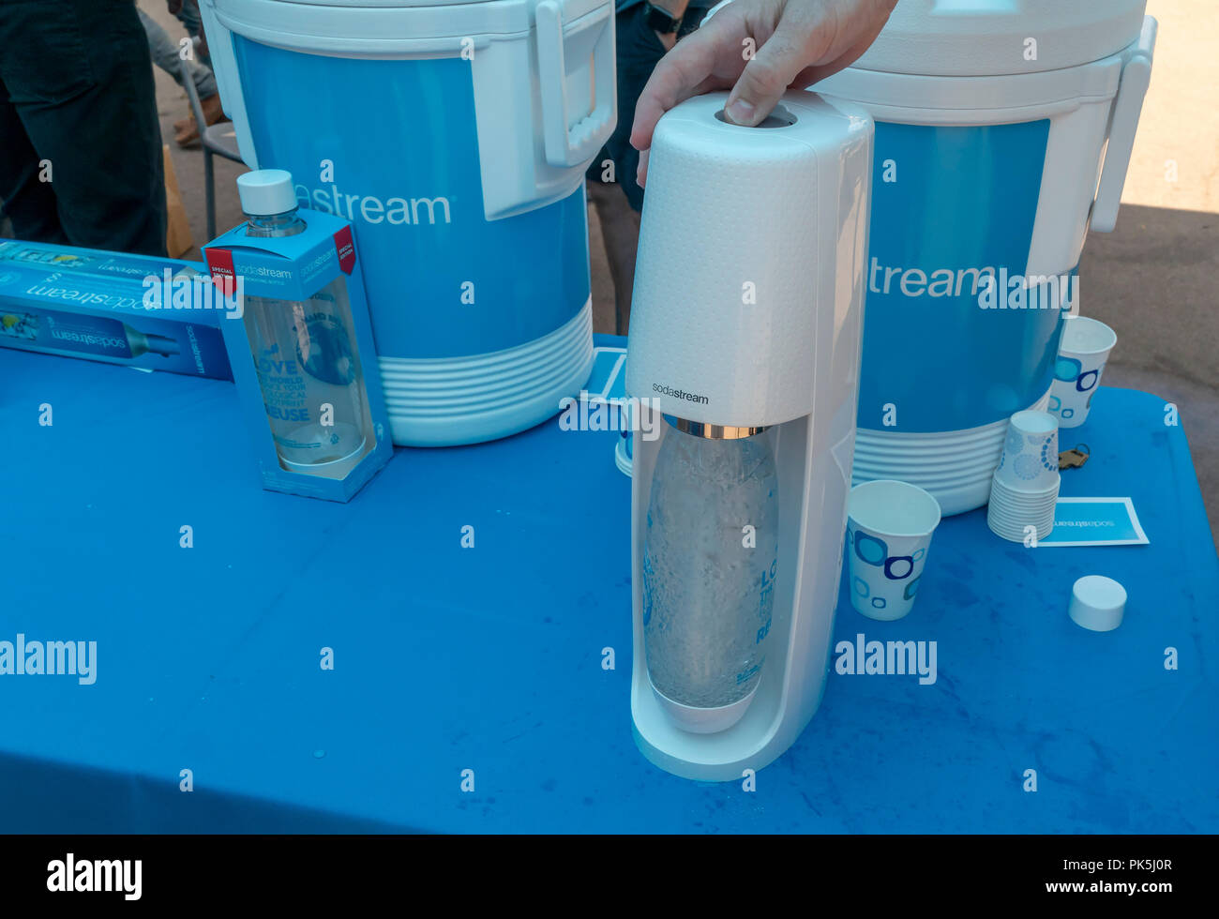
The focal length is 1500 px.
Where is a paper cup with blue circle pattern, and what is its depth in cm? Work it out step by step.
Location: (888, 545)
Endpoints: (880, 619), (895, 480)
Apparent size = √((895 - 880)² + (619 - 480)²) = 140 px
Physical size ≈ 9.9 cm
Depth = focal length · physical size / apparent size = 1500 · 9.9 / 140 = 106.1 cm
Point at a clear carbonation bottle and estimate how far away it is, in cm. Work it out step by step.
Location: (710, 569)
Endpoints: (702, 730), (717, 426)
Apparent size = √((717 - 702)² + (730 - 426)²) = 304 px
Physical size ≈ 19.0 cm
Depth = focal length · physical size / apparent size = 1500 · 19.0 / 304 = 93.8 cm
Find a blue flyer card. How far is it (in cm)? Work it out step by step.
Location: (1095, 523)
Endpoints: (1055, 523), (1138, 523)
Apparent size = 1138 - 1055 = 83 px
Physical size ≈ 6.4 cm
Depth = focal length · physical size / apparent size = 1500 · 6.4 / 83 = 115.7 cm
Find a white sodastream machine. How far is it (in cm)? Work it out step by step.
Location: (744, 423)
Endpoints: (714, 779), (792, 92)
Apparent size = √((792 - 714)² + (779 - 92)²) = 691 px
Physical size ≈ 41.0 cm
Depth = focal length · physical size / apparent size = 1500 · 41.0 / 691 = 89.0 cm
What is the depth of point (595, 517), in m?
1.19
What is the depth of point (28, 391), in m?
1.36
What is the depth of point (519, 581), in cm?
112.8
